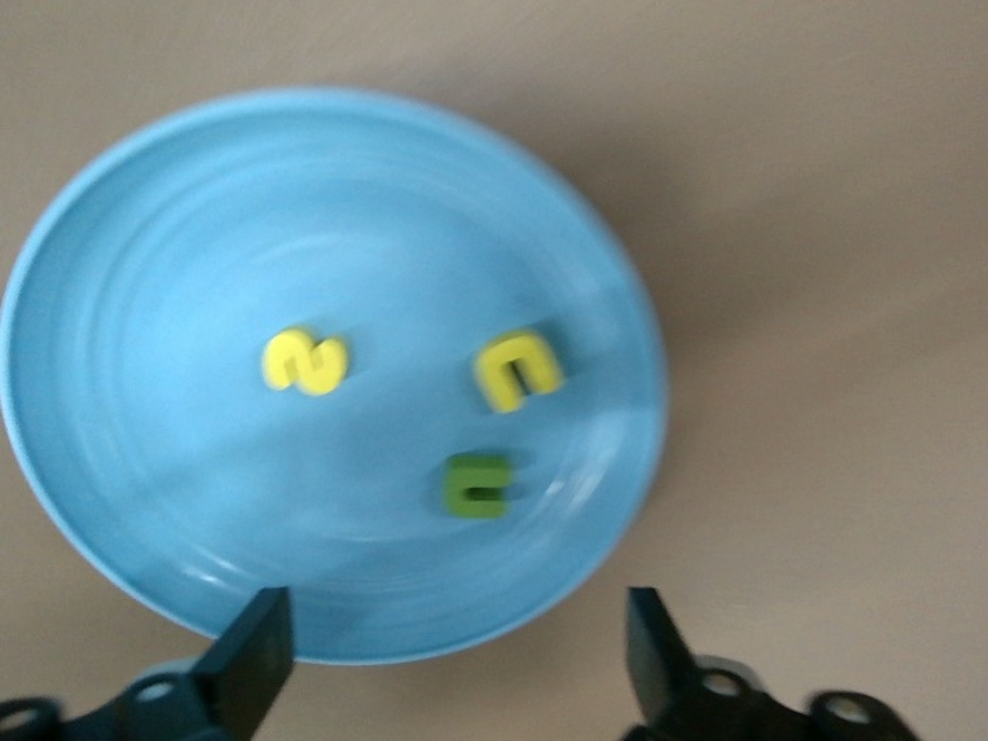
Which side of the fingers is the blue plate @ (368, 219) on, and how far over in cm? Just the number. Count right as positive.

-2.8

I need the approach-axis distance from the fingertips to the blue plate @ (368, 219). Answer in cm. Just the number.

2.2

